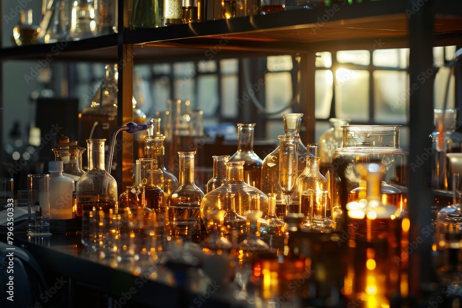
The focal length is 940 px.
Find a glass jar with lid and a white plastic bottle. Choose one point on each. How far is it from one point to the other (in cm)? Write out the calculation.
Glass jar with lid: pixel (369, 153), depth: about 210.3 cm
White plastic bottle: pixel (60, 192), depth: about 212.8 cm
Offset across the image: about 70.0 cm
Depth offset = 212.8 - 210.3 = 2.5 cm
Total distance = sqrt(offset across the image^2 + depth offset^2) = sqrt(70.0^2 + 2.5^2) = 70.0 cm
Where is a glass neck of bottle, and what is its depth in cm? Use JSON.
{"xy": [186, 168], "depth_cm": 212.6}
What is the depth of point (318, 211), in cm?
206.3
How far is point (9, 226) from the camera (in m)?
2.158
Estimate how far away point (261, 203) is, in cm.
205.0
